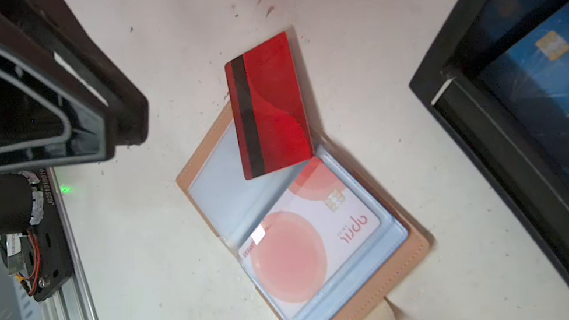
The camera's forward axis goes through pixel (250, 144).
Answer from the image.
where is the red credit card relative to the camera? answer as x, y, z in m, using x right, y down, z forward. (0.025, -0.025, 0.270)
